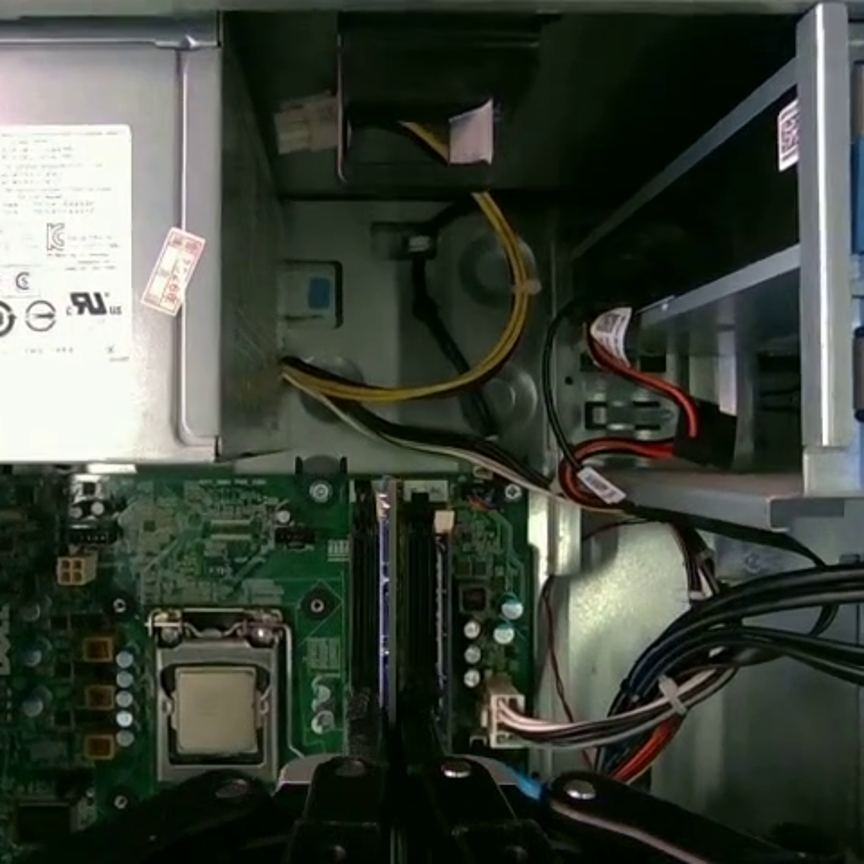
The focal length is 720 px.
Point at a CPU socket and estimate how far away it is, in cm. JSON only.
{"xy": [222, 657], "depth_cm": 26.6}
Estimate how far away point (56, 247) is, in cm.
12.9
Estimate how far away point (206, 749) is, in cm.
26.5
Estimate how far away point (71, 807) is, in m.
0.27
